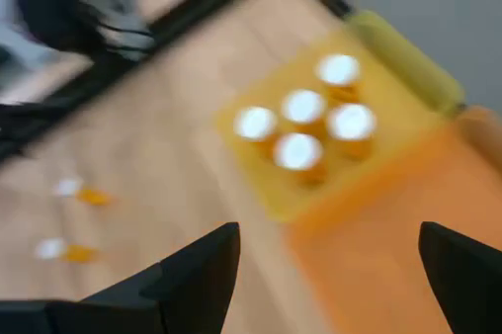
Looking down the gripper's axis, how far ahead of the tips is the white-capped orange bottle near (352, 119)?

About 26.7 cm

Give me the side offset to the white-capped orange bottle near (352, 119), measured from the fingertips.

Right by 5.0 cm

